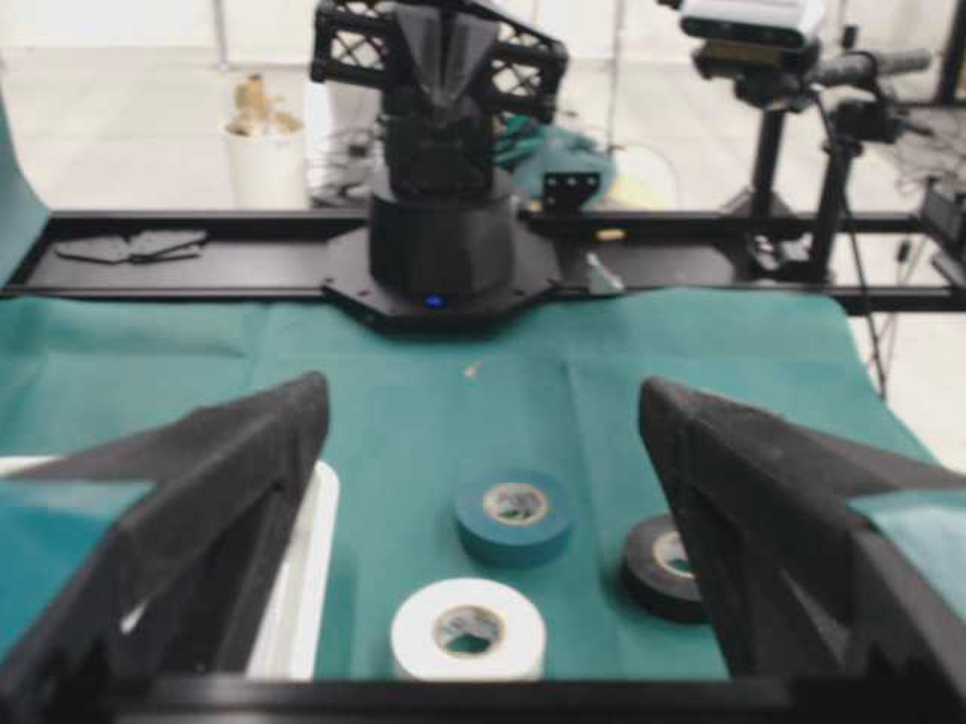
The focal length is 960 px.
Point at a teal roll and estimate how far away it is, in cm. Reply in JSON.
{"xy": [491, 539], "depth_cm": 54.3}
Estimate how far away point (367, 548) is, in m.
0.56
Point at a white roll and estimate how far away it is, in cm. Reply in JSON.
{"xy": [438, 656], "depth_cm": 46.7}
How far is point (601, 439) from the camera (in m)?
0.66
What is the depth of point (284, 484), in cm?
14.7
